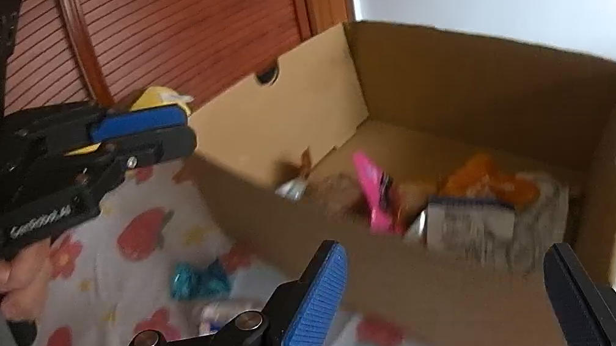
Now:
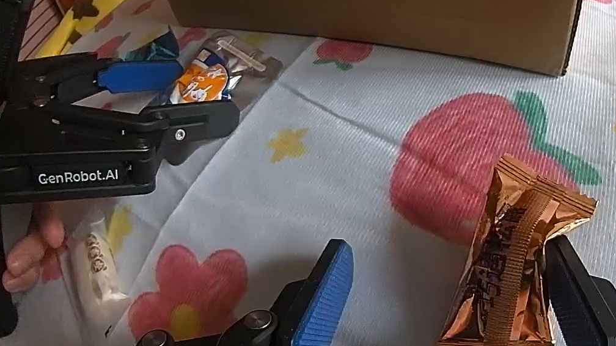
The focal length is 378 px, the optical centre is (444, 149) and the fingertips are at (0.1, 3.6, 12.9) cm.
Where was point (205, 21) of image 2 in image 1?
[251, 239]
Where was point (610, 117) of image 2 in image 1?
out of view
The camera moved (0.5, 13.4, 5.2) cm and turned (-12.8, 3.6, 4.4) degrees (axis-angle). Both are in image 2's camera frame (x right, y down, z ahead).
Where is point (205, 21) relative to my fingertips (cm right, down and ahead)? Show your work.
Match in image 1: (251, 239)
Lens distortion: too large to triangulate
Depth ≈ 23.7 cm
Right of the camera ≈ -18.5 cm
Down from the camera ≈ -9.9 cm
From the fingertips = (right, down, depth) - fingertips = (-18.5, -9.9, 23.7) - (0.1, 3.6, 12.9) = (-18.6, -13.5, 10.8) cm
Would the fingertips close on that exact spot? no
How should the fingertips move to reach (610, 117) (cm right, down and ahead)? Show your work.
Match in image 1: out of view, so can't triangulate
Depth ≈ 16.6 cm
Right of the camera ≈ 7.8 cm
Down from the camera ≈ -1.5 cm
From the fingertips = (right, down, depth) - fingertips = (7.8, -1.5, 16.6) - (0.1, 3.6, 12.9) = (7.7, -5.1, 3.7) cm
Would the fingertips close on that exact spot? no
